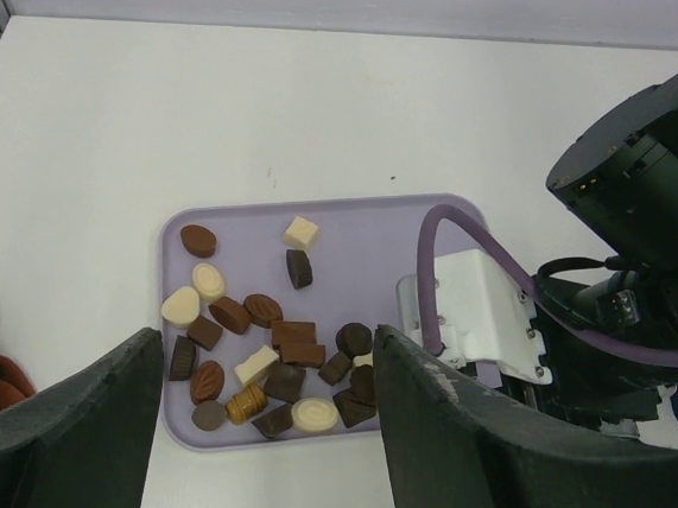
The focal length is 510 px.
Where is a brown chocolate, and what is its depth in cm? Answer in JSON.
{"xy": [208, 378], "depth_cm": 39.3}
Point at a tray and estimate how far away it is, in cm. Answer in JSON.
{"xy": [361, 253], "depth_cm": 47.3}
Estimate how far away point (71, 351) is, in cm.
41.5
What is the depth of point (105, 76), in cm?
58.4
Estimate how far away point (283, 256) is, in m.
0.466
